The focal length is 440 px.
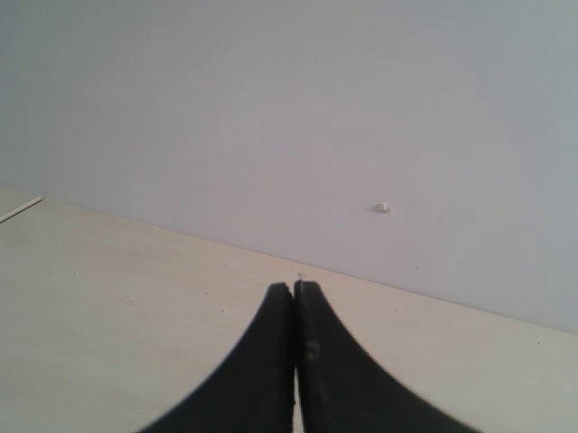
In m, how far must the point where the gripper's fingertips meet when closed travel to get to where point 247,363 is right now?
0.042

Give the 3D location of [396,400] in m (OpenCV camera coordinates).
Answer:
(0.016, 0.030, 0.065)

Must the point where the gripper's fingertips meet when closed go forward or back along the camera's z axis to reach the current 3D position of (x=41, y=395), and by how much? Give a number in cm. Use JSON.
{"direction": "forward", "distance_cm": 26.1}

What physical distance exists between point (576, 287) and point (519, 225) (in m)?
0.144

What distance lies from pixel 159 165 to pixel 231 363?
0.632 meters

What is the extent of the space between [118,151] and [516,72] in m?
0.558

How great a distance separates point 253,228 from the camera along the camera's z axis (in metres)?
0.707

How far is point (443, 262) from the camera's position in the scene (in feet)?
2.264

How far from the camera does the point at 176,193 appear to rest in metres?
0.696

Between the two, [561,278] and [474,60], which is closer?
[474,60]

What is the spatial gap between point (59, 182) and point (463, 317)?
67.2cm

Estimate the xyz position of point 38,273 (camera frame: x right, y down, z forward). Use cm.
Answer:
(-30.0, 9.4, 54.1)

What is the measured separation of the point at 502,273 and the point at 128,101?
613mm

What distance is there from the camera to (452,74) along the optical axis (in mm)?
566

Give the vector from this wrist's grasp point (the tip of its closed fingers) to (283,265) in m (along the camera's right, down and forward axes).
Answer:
(-0.009, 0.081, 0.600)

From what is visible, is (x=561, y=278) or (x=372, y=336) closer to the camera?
(x=372, y=336)

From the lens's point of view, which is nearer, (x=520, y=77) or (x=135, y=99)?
(x=520, y=77)

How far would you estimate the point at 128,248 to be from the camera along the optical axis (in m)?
0.654

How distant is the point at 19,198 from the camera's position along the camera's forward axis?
2.356 ft

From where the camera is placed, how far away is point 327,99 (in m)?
0.600

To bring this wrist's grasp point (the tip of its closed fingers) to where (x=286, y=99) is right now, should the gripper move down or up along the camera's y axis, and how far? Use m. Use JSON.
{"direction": "up", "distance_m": 0.164}

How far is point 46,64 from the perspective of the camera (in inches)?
24.78

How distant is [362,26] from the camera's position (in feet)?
1.816

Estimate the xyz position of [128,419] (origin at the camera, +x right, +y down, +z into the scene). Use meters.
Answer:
(-0.134, 0.189, 0.378)

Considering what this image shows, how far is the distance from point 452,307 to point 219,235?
0.396 m
